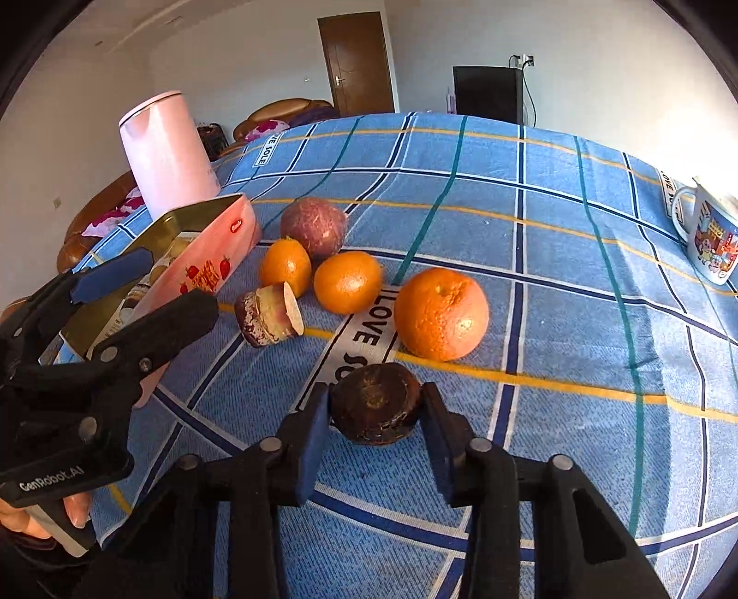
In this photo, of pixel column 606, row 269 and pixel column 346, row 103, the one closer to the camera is pixel column 606, row 269.
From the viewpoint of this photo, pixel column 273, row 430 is 122 mm away.
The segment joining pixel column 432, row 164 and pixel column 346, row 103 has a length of 4187 mm.
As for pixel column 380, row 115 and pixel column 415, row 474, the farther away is pixel column 380, row 115.
